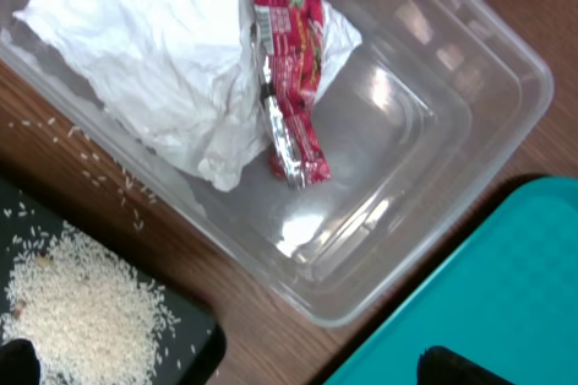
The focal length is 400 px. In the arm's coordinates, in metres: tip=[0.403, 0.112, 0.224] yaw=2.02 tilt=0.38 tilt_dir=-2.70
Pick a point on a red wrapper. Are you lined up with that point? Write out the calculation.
Red wrapper: pixel (290, 19)
Spot straight below the gripper: (228, 242)
Offset right in the image ≈ 0.038 m
Offset up in the image ≈ 0.148 m
Image right, in the arm's axes = (cos(yaw), sin(yaw)) = (cos(2.02), sin(2.02)) = (-0.434, 0.901)
Image up, in the arm's axes = (-sin(yaw), cos(yaw)) = (-0.901, -0.434)
Move = offset right × image right + offset up × image up = 0.038 × (-0.434, 0.901) + 0.148 × (-0.901, -0.434) = (-0.150, -0.030) m
New position = tip + move = (0.403, 0.112) + (-0.150, -0.030) = (0.253, 0.082) m
Distance to move = √((-0.150)² + (-0.030)²) = 0.153 m
Lined up (within 0.02 m)? 0.153 ≥ 0.02, so no
